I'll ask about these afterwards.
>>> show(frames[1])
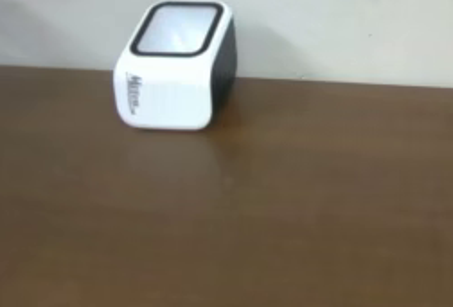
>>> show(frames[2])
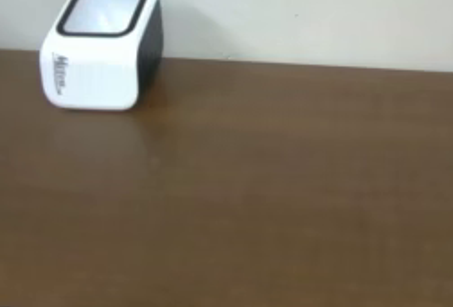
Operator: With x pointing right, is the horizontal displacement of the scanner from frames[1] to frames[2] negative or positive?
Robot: negative
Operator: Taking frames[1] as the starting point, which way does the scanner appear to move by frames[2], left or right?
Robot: left
